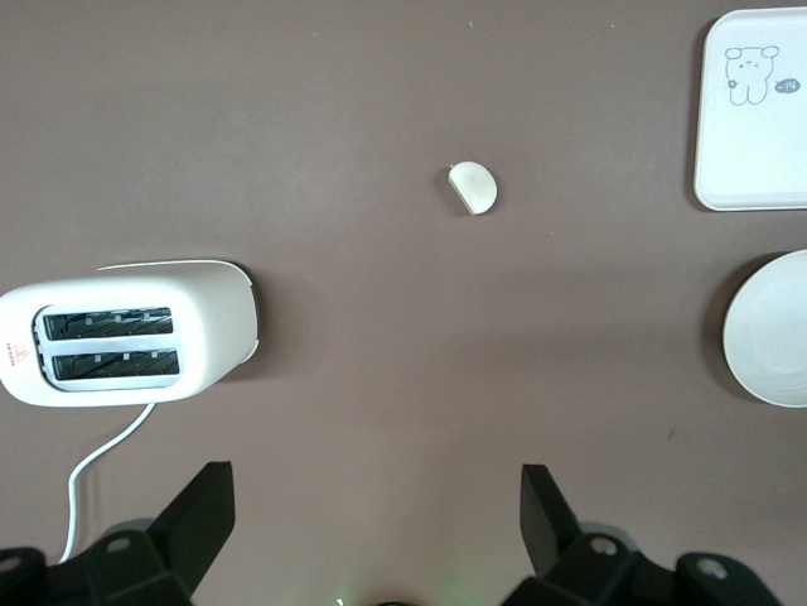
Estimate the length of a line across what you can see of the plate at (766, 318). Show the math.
Actual span ≈ 17.1 cm
Edge pixels: (765, 267), (765, 400)
Span in pixels = 400 − 267 = 133 px
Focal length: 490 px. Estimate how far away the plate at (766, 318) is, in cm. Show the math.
Depth = focal length × actual span ÷ span in pixels = 490 × 17.1 ÷ 133 = 63.0 cm
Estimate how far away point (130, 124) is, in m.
0.593
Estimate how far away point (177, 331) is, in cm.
47.9
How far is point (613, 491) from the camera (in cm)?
66.2
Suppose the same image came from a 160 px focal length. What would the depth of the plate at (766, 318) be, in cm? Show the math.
Depth = focal length × actual span ÷ span in pixels = 160 × 17.1 ÷ 133 = 20.6 cm
